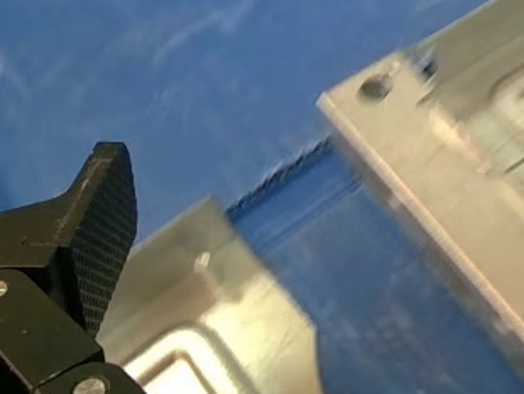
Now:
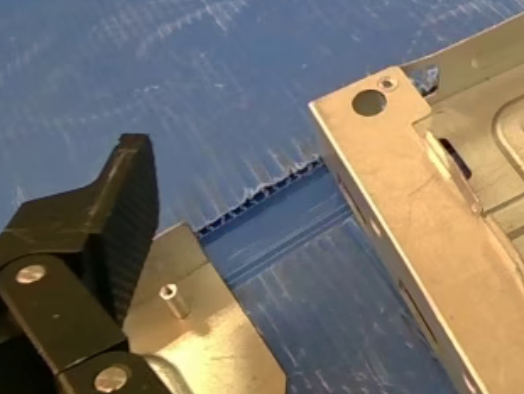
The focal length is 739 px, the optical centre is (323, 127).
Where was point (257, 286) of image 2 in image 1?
[284, 253]
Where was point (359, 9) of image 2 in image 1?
[355, 3]
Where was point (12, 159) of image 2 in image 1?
[46, 166]
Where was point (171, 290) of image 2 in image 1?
[203, 264]
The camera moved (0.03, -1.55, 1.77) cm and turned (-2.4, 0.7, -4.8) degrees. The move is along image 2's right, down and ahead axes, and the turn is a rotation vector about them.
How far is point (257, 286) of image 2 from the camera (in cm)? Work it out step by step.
Same point in image 1: (284, 253)
Lens distortion: small
Corrected for the turn = (284, 253) rotated by (2.4, -0.7, 4.8) degrees = (266, 217)
Shift in y = 217 - 286 = -69 px
Pixels from centre = 217 - 127 = 90 px
Depth = (focal length * move down - pixels from centre * move ahead) / shift = (739 * (-1.55) - 90 * 1.77) / (-69) = (-1145.45 - 159.3) / (-69) = -1304.75 / (-69) = 18.9 cm
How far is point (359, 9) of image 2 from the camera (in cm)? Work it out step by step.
Same point in image 1: (355, 3)
Lens distortion: small
Corrected for the turn = (355, 3) rotated by (2.4, -0.7, 4.8) degrees = (358, -26)
Shift in y = -26 - 9 = -35 px
Pixels from centre = -26 - 127 = -153 px
Depth = (focal length * move down - pixels from centre * move ahead) / shift = (739 * (-1.55) - (-153) * 1.77) / (-35) = (-1145.45 - (-270.81)) / (-35) = -874.64 / (-35) = 25.0 cm
